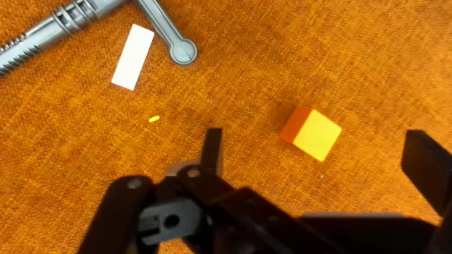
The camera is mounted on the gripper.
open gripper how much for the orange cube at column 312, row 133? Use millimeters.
34 mm
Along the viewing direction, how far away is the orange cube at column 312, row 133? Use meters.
0.204 m
